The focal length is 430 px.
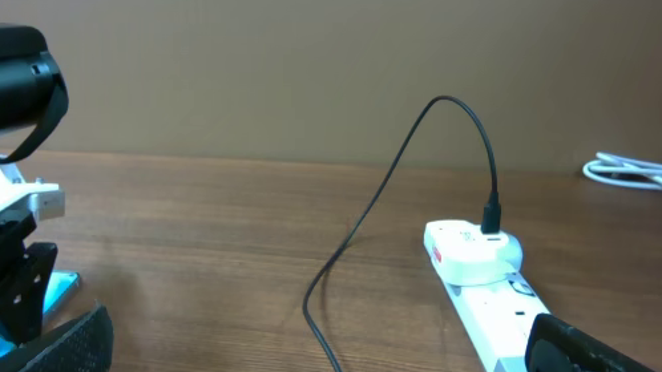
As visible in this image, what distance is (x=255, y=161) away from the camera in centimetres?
65.5

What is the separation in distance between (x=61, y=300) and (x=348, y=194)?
0.334 metres

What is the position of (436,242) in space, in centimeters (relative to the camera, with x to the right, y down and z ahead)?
(9.3, 5.0, 38.7)

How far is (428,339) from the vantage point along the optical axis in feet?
1.135

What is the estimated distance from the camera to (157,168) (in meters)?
0.624

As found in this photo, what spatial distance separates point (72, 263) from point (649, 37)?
2.376ft

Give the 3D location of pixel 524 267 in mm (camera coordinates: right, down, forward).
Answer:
(191, 81, 432)

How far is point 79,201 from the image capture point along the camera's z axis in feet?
1.751

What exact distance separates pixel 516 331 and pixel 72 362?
0.313m

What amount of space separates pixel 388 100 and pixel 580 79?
255mm

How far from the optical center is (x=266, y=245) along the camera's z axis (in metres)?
0.456

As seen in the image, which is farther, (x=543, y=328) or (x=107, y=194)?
(x=107, y=194)

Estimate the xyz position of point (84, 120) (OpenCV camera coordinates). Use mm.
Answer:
(-385, -103, 657)

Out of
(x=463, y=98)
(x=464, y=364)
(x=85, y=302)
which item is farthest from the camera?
(x=463, y=98)

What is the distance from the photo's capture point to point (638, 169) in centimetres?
60.1

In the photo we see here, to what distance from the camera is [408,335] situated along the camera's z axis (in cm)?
35.0

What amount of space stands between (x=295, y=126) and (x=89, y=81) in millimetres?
316

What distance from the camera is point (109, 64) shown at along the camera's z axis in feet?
2.015

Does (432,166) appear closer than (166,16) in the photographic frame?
No

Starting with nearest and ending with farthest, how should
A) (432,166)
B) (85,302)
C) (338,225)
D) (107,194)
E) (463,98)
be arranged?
(85,302) < (338,225) < (107,194) < (463,98) < (432,166)

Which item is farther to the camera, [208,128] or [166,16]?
[208,128]

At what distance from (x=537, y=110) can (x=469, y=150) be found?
10.5 centimetres

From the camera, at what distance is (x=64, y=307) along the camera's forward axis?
36.5cm
